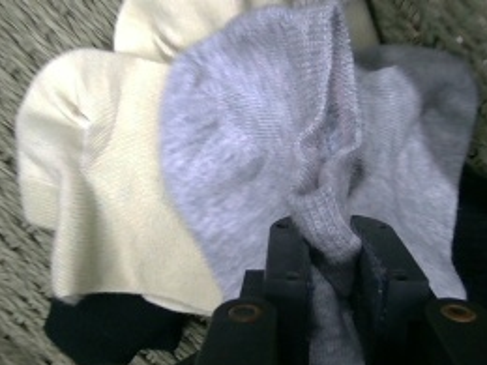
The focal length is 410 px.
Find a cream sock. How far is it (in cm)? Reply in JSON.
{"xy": [124, 248], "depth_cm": 13.5}
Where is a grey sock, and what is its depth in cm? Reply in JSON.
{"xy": [317, 139], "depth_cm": 9.5}
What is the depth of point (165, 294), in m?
0.138
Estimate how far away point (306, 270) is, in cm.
8.0
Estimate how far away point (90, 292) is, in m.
0.132
